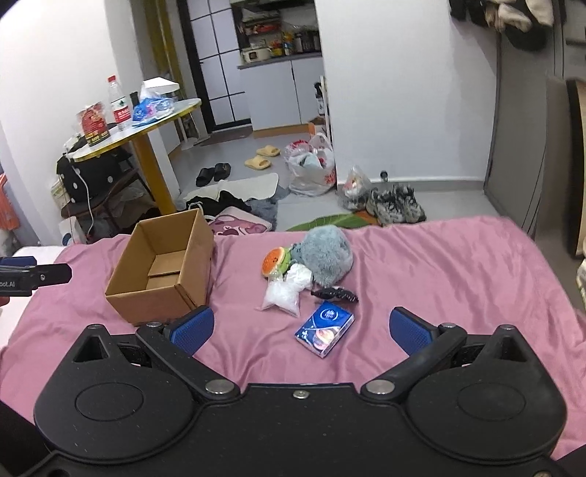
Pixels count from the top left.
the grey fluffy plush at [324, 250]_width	90 millimeters
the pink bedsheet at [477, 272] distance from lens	390 millimeters
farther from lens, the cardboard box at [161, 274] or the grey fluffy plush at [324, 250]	the cardboard box
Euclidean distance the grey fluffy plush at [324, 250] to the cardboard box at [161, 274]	337 millimeters
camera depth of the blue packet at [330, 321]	366 millimeters
